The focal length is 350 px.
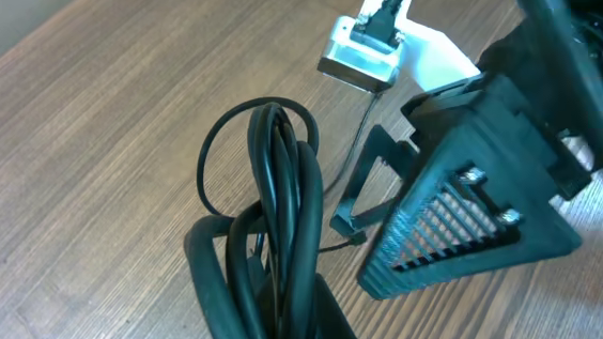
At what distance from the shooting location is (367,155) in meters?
0.238

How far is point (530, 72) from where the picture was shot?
0.158m

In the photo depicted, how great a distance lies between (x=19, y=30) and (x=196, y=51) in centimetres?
25.0

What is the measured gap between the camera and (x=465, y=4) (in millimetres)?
439

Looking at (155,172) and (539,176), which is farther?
(155,172)

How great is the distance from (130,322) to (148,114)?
0.219 meters

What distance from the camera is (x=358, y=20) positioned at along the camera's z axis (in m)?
0.169

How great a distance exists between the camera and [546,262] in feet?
1.031

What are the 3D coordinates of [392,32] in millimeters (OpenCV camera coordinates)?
(44, -66, 167)

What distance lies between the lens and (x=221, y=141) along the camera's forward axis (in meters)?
0.377

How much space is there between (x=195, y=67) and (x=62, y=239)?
9.25 inches

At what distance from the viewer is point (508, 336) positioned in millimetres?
292

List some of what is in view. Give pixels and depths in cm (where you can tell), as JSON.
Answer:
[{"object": "brown wood-grain table", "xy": [83, 135], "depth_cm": 38.8}, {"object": "cables", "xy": [276, 178]}]

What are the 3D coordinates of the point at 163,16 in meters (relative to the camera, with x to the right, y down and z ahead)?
(-0.184, -0.203, 0.455)

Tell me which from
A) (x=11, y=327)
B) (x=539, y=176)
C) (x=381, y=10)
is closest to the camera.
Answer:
(x=539, y=176)

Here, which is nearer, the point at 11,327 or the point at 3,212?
the point at 11,327

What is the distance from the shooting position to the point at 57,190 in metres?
0.363

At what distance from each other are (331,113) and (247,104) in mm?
96
